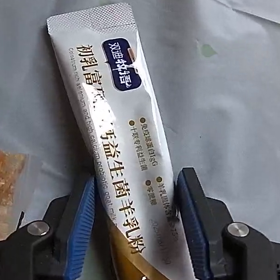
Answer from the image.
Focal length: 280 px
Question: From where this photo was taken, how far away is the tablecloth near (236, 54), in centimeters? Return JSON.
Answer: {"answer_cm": 13.5}

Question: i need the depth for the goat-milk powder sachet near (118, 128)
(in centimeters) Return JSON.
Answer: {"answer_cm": 11.5}

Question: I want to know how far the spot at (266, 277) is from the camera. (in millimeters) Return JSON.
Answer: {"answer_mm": 61}

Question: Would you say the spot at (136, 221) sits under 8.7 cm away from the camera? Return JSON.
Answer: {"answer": false}

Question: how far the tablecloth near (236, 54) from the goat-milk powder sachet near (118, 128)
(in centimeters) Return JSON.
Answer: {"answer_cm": 7.3}

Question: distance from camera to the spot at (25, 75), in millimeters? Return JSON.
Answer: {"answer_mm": 123}

